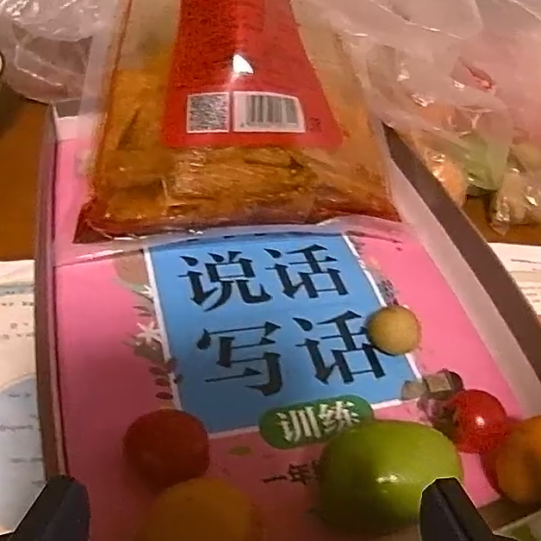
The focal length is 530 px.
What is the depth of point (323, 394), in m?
0.23
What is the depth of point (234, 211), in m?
0.27
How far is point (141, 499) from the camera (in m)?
0.19
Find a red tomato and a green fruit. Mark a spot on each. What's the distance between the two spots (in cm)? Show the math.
Red tomato: pixel (167, 444), depth ~ 17.9 cm
Green fruit: pixel (378, 467), depth ~ 16.9 cm
Difference across the image ~ 7.1 cm
Depth difference = 17.9 - 16.9 = 1.0 cm
Distance = sqrt(difference across the image**2 + depth difference**2) = sqrt(7.1**2 + 1.0**2) = 7.2 cm
